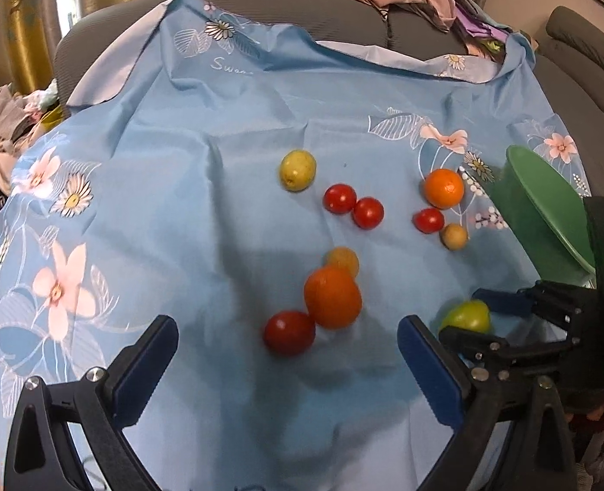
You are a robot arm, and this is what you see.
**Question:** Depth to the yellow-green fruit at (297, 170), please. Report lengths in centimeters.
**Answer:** 23.3 cm

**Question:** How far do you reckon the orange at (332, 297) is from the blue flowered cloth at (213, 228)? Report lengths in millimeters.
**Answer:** 94 mm

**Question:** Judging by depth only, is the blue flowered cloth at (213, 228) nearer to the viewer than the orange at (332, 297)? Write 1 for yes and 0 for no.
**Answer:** 0

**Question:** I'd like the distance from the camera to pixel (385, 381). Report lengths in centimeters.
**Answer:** 15.8 cm

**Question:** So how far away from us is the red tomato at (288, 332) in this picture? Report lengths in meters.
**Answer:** 0.150 m

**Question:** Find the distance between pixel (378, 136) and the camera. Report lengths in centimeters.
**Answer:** 30.3 cm

